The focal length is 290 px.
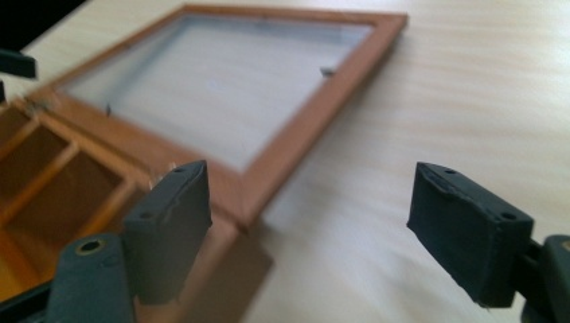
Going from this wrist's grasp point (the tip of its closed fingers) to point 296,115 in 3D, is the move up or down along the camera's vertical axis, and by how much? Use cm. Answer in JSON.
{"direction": "up", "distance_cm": 3.4}

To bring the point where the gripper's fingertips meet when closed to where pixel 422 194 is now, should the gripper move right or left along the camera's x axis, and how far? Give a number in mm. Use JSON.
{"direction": "right", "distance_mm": 34}

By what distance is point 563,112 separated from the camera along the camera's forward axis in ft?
0.51

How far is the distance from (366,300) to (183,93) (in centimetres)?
21.3

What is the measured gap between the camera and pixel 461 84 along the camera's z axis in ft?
0.60

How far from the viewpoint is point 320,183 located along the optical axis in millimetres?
170

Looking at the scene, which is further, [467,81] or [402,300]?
[467,81]

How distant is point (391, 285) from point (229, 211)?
81mm

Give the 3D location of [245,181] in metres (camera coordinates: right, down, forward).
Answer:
(-0.019, 0.009, 0.140)

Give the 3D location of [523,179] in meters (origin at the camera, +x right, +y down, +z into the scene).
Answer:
(0.117, 0.009, 0.142)

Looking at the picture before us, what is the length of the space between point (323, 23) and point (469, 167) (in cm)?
17.2

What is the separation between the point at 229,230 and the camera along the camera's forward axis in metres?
0.10

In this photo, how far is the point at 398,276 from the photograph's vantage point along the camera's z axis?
0.13 m

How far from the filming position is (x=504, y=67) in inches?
7.09

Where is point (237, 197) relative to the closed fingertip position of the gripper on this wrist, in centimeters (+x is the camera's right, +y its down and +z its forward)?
(-3.0, 0.9, 1.7)

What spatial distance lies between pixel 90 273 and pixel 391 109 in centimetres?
17.7

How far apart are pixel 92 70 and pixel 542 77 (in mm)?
394

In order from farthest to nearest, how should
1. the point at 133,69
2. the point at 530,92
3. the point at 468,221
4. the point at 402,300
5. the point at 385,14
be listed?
the point at 133,69
the point at 385,14
the point at 530,92
the point at 402,300
the point at 468,221

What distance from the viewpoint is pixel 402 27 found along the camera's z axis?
0.22 meters

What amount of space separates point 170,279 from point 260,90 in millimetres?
178

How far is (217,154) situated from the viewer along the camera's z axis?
202mm

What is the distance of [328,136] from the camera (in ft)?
0.61

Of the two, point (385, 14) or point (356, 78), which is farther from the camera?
point (385, 14)

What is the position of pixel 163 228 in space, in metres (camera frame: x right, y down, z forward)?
(-0.028, 0.015, 0.067)

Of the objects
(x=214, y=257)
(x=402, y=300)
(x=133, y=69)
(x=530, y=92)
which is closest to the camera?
(x=214, y=257)

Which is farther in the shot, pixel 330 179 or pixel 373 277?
pixel 330 179

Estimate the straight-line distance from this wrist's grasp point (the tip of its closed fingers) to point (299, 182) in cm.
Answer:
6.3
